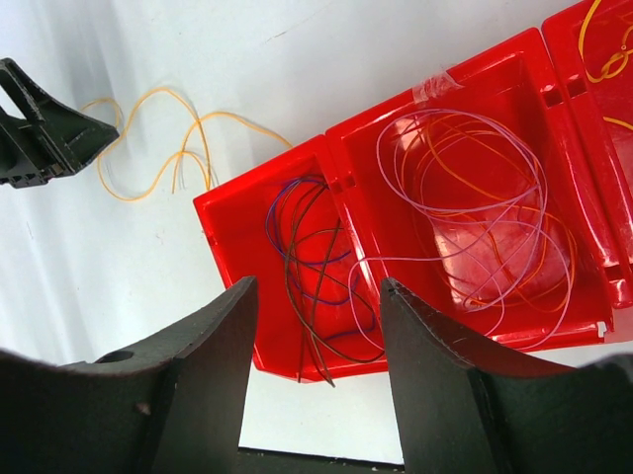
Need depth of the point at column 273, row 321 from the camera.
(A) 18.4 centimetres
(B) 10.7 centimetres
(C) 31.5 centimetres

C

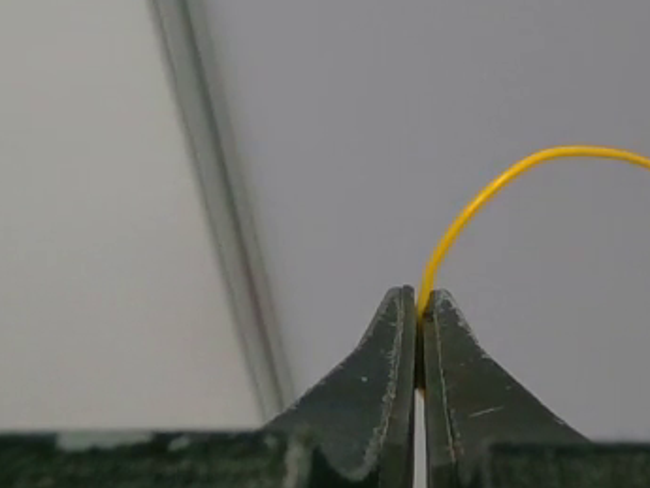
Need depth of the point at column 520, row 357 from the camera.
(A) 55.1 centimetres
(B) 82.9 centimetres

A

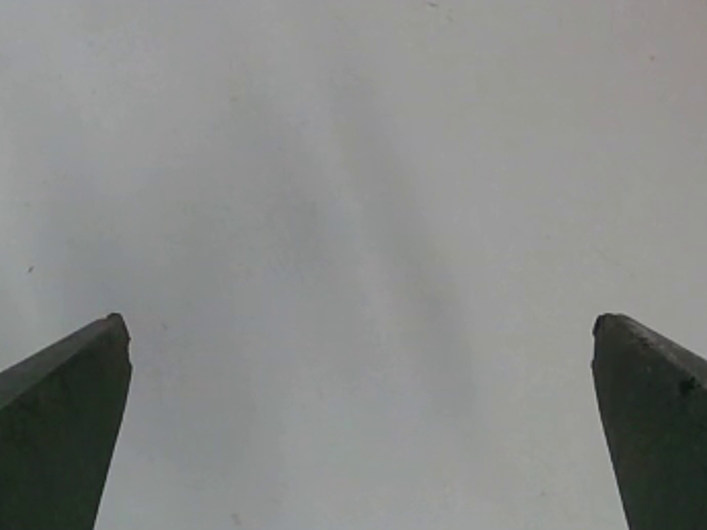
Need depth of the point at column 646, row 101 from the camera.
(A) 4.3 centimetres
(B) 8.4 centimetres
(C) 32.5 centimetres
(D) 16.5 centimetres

C

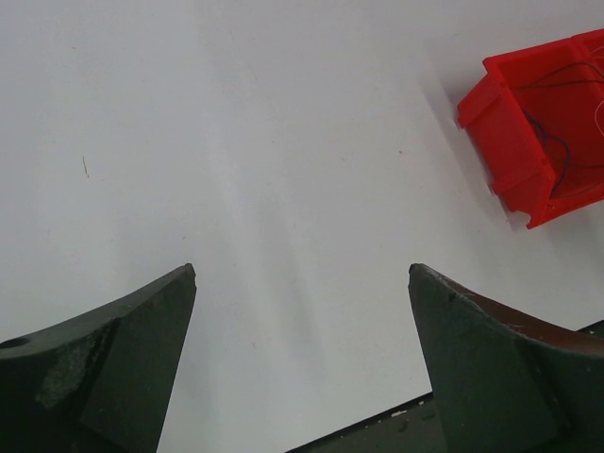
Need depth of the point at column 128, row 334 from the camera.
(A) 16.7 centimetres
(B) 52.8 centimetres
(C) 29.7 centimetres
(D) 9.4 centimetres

D

